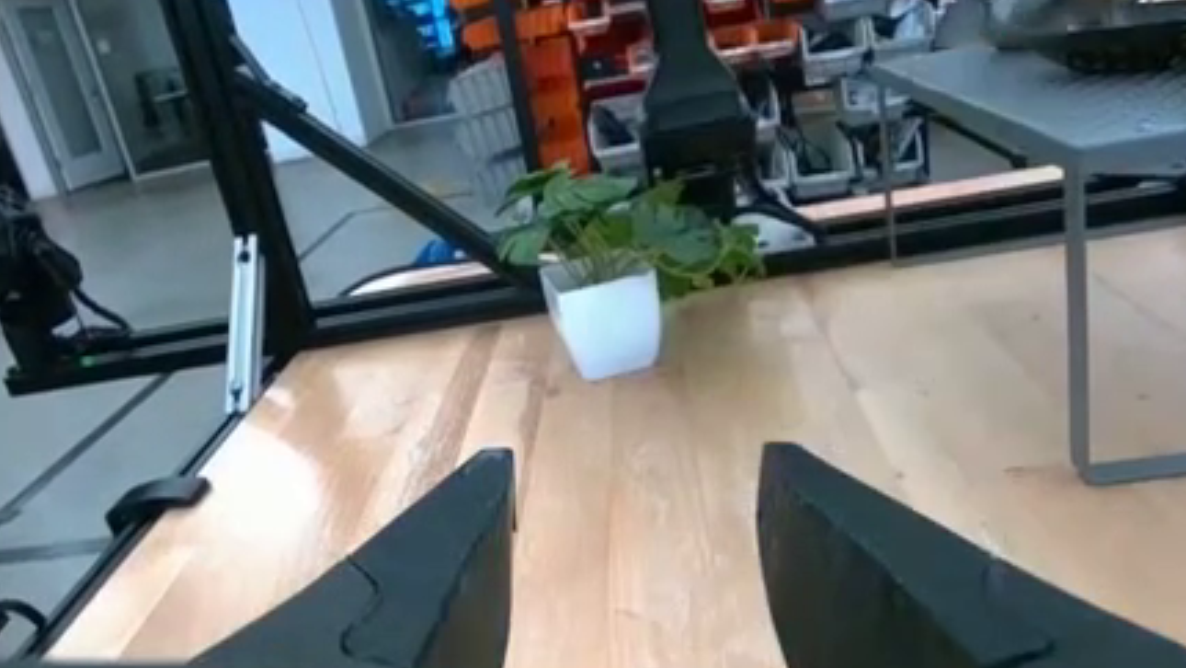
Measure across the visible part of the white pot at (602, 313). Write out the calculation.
True span ≈ 6.6 cm
Edge pixels: (555, 322), (660, 322)
Span in pixels = 660 − 555 = 105 px
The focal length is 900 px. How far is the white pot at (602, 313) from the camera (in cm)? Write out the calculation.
Distance = focal length × true span / span in pixels = 900 × 6.6 / 105 = 56.6 cm
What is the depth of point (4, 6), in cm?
428.3
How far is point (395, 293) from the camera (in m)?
0.77
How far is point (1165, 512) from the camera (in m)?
0.36
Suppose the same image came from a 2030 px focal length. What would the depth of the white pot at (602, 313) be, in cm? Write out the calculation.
Distance = focal length × true span / span in pixels = 2030 × 6.6 / 105 = 127.6 cm
